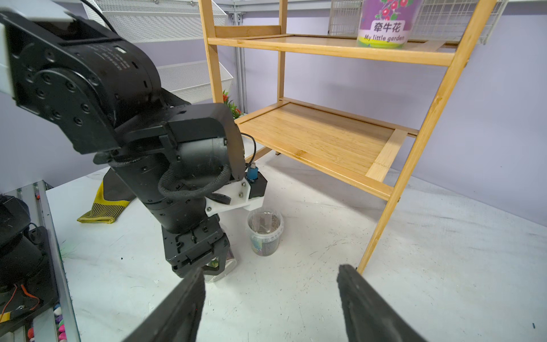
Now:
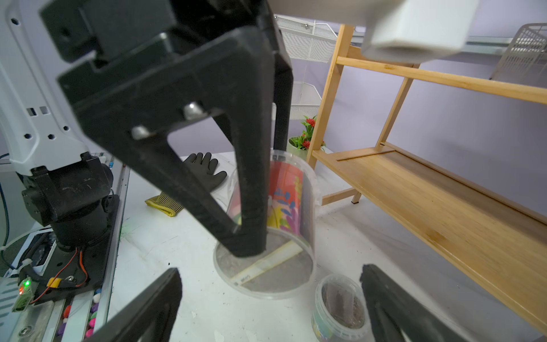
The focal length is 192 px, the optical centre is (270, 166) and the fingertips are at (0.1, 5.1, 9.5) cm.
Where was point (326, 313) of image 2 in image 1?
[254, 233]
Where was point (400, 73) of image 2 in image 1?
[247, 46]
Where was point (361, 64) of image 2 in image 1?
[223, 42]
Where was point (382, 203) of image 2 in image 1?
[270, 144]
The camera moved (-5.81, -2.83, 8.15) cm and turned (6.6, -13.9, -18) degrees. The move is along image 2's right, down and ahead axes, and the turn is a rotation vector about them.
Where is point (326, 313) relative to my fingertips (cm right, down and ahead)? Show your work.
Match in image 1: (254, 233)
Lens distortion: small
Without the rotation = (254, 233) rotated by (-6.6, 13.9, 18) degrees = (276, 257)
Disparity in y = 257 - 313 = -56 px
Pixels from centre = 257 - 166 = 91 px
Depth = (focal length · move down - pixels from centre · move ahead) / disparity = (192 · (-2.83) - 91 · 8.15) / (-56) = (-543.36 - 741.65) / (-56) = -1285.01 / (-56) = 22.9 cm
Right of the camera ≈ 6.7 cm
Down from the camera ≈ 16.4 cm
Offset = (right, down, depth) - fingertips = (6.7, 16.4, 22.9) - (0.1, 5.1, 9.5) = (6.6, 11.3, 13.4) cm
Is that point where the fingertips would close? no
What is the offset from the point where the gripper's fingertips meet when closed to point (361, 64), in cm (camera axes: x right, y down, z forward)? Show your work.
Match in image 1: (223, 42)
Lens distortion: small
Without the rotation = (223, 42) rotated by (-6.6, 13.9, 18) degrees = (305, 71)
Disparity in x = 305 - 361 = -56 px
Pixels from centre = 305 - 270 = 35 px
Depth = (focal length · move right - pixels from centre · move ahead) / disparity = (192 · (-5.81) - 35 · 8.15) / (-56) = (-1115.52 - 285.25) / (-56) = -1400.77 / (-56) = 25.0 cm
Right of the camera ≈ 11.8 cm
Down from the camera ≈ -12.5 cm
Offset = (right, down, depth) - fingertips = (11.8, -12.5, 25.0) - (0.1, 5.1, 9.5) = (11.7, -17.6, 15.5) cm
Is that point where the fingertips would close? no
